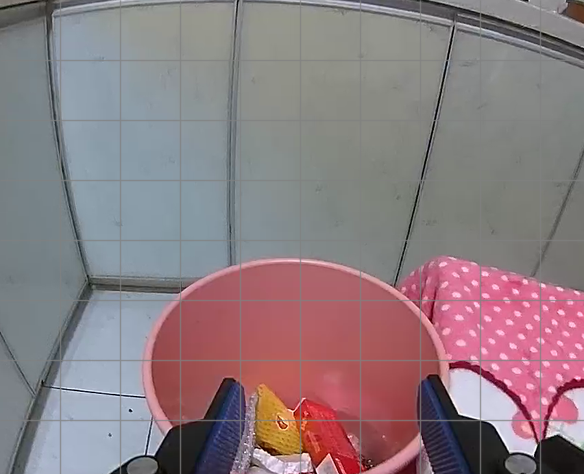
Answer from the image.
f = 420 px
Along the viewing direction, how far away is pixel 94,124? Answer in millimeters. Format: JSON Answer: {"result_mm": 769}
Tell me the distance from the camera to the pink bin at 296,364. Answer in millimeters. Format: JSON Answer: {"result_mm": 428}
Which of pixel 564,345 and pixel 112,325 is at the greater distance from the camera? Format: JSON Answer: {"result": "pixel 112,325"}
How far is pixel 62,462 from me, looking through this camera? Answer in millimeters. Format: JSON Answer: {"result_mm": 622}
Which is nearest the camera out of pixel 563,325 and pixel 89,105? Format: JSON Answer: {"result": "pixel 563,325"}
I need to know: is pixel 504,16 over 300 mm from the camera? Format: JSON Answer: {"result": true}
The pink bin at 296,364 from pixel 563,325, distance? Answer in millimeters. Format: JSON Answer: {"result_mm": 274}
